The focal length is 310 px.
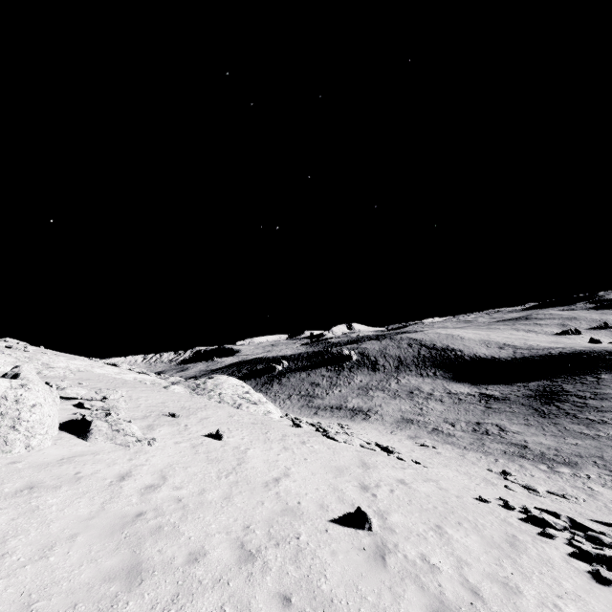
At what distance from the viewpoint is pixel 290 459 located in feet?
43.7

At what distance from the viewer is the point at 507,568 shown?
7.80 metres

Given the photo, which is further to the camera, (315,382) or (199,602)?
(315,382)

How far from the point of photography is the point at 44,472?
848 centimetres

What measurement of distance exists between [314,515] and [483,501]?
9071 millimetres

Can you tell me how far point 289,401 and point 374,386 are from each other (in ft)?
65.8

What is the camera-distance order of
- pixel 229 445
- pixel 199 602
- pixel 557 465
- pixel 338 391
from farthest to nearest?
pixel 338 391 > pixel 557 465 > pixel 229 445 > pixel 199 602

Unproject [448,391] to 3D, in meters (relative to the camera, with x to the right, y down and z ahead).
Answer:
(28.66, 17.27, 61.75)

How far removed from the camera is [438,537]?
28.7ft

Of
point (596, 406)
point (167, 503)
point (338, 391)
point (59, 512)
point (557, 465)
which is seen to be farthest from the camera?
point (338, 391)

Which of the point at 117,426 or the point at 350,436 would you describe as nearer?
the point at 117,426

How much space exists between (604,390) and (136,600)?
60.1m

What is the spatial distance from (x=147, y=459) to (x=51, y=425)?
147 inches

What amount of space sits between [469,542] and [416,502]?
7.79ft

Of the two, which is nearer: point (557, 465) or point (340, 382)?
point (557, 465)

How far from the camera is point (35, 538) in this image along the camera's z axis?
241 inches

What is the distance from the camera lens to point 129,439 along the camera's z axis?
11625 mm

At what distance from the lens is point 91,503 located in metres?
7.61

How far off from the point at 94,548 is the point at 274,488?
17.4ft

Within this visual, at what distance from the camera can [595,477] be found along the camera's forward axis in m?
22.3

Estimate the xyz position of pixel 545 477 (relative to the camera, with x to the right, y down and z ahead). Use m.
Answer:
(17.55, 12.58, 22.42)

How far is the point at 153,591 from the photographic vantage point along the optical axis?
5.43 metres

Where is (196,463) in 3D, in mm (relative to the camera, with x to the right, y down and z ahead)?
(-3956, 5683, 11055)
